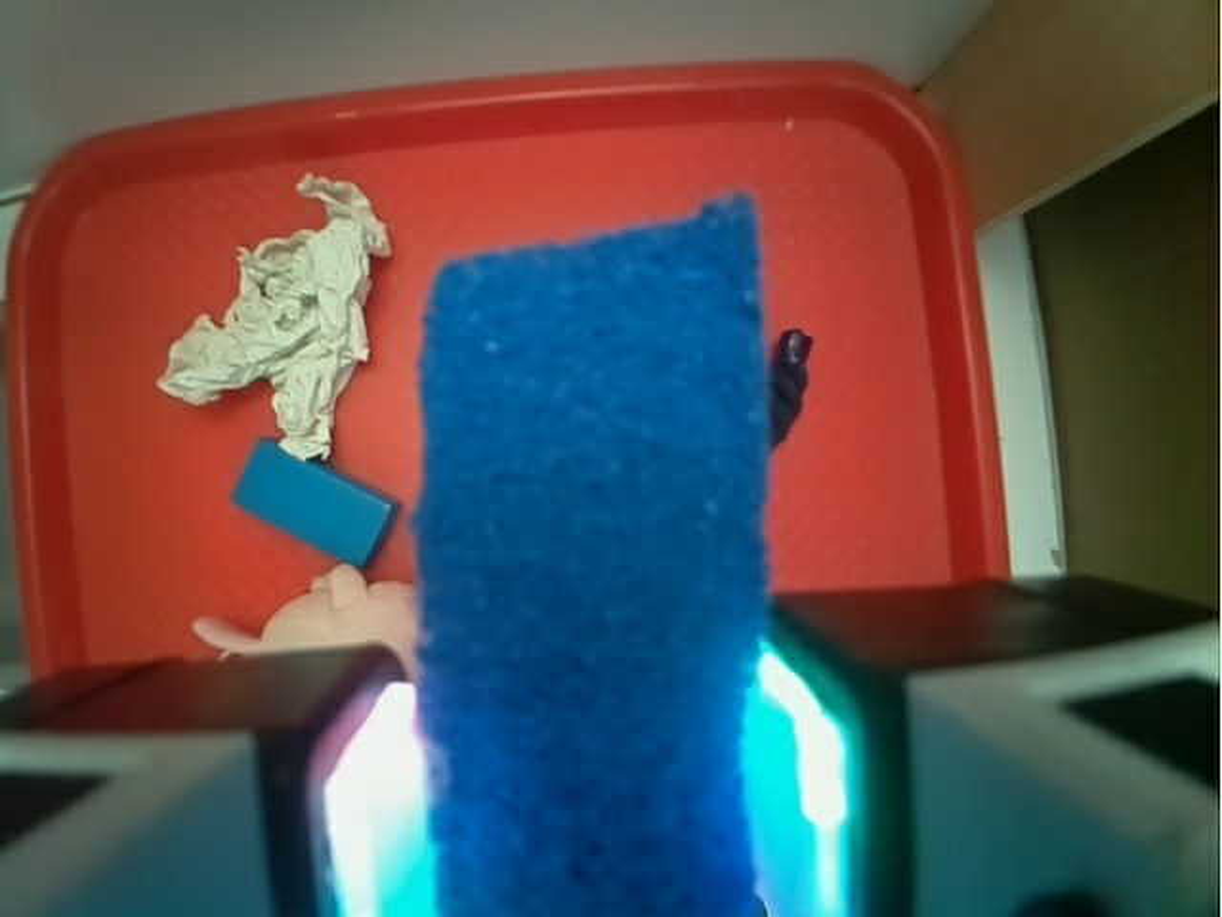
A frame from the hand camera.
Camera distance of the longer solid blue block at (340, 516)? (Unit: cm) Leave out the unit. 23.8
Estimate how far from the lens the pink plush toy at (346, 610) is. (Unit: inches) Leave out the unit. 8.7
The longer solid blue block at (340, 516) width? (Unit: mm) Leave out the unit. 28
